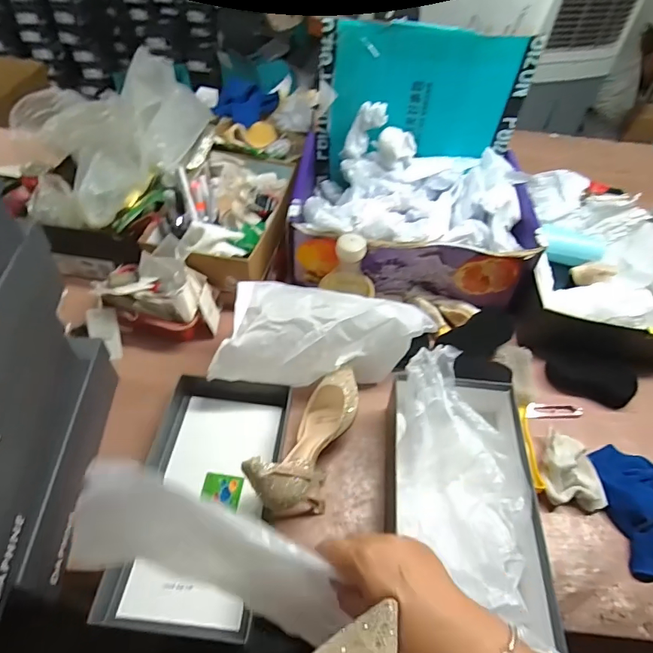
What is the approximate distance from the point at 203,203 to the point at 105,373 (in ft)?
1.057

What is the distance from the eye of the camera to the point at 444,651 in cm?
28.2

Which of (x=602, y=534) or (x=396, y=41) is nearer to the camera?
(x=602, y=534)

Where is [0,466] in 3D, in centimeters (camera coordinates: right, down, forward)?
(-28.8, 12.3, 39.3)

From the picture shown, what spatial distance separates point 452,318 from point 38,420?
1.938 ft

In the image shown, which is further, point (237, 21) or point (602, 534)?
point (237, 21)

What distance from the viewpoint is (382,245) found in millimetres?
687

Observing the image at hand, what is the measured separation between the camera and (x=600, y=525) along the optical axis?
56.5 centimetres

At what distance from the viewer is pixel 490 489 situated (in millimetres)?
531

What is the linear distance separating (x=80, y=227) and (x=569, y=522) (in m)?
0.840

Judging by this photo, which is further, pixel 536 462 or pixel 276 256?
pixel 276 256

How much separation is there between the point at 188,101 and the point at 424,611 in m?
0.812

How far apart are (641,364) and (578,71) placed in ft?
6.369

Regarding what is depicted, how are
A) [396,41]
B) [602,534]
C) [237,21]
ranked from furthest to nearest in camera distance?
[237,21], [396,41], [602,534]

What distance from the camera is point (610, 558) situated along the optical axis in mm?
541

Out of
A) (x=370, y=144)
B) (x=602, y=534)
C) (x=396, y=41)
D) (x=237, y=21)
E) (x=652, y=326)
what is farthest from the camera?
(x=237, y=21)

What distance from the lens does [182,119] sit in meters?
0.782

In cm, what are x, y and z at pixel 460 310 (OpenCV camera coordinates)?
(22.2, -2.7, 74.2)

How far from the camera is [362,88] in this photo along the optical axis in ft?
2.581

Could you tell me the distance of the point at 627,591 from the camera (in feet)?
1.688

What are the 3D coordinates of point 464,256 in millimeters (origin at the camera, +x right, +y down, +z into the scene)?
(214, -109, 691)

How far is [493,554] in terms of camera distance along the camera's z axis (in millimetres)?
467

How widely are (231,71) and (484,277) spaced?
6.506 feet
